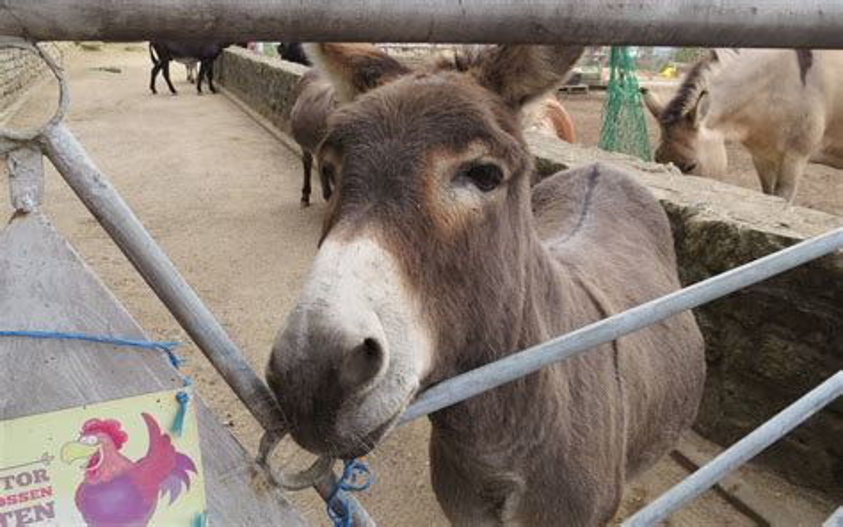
How big is the depth gap between pixel (x=804, y=27) and pixel (x=98, y=202)? Answer in cm. Answer in a sentence.
Answer:
Behind pixel (x=98, y=202), at a greater camera distance, sits pixel (x=804, y=27), by 14.8 centimeters.
How far is the galvanized metal gate bar at (x=160, y=275) from me, looking through this camera? Answer in cm. Answer in a sentence.
Answer:
From where the picture was taken, the galvanized metal gate bar at (x=160, y=275) is about 92.0 centimeters away.
Which of these two is further from the camera: pixel (x=347, y=267), pixel (x=104, y=335)? Answer in a sentence.
Answer:
Of the pair pixel (x=347, y=267) and pixel (x=104, y=335), the one farther out is pixel (x=347, y=267).
Give me the direct distance from the galvanized metal gate bar at (x=160, y=275) to pixel (x=98, y=202). Answer in cm. Answer in a sentence.
Answer:
The actual distance between the galvanized metal gate bar at (x=160, y=275) and pixel (x=98, y=202) is close to 9.6 centimeters.
Estimate the real-world distance between pixel (x=347, y=267) and pixel (x=104, y=335). Answer in cm. Answer in a sentence.
Answer:
Going straight from pixel (x=347, y=267) to pixel (x=104, y=335) covers 28.8 centimeters.
